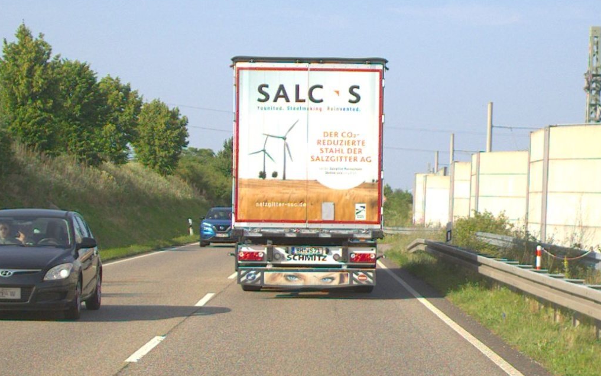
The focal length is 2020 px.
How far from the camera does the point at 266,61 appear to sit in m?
33.2

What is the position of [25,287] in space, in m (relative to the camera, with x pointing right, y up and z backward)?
(-3.76, -1.35, -27.67)

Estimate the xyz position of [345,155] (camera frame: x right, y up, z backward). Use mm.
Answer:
(734, 535, -33171)

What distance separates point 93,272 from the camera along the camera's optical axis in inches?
1090

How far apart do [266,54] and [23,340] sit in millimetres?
12136

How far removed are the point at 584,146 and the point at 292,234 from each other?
29.9 meters

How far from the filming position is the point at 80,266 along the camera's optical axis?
91.1 feet

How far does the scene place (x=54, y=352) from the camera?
793 inches

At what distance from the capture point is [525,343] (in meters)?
22.5

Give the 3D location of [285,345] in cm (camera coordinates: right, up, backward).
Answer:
(-16, -170, -2196)

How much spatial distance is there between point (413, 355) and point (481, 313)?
856 centimetres

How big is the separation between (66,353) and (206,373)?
95.6 inches

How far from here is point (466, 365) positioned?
19570 millimetres

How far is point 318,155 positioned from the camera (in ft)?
109

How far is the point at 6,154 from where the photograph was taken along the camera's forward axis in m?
69.1

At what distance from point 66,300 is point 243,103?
646 cm

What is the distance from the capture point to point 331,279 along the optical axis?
33.2 metres
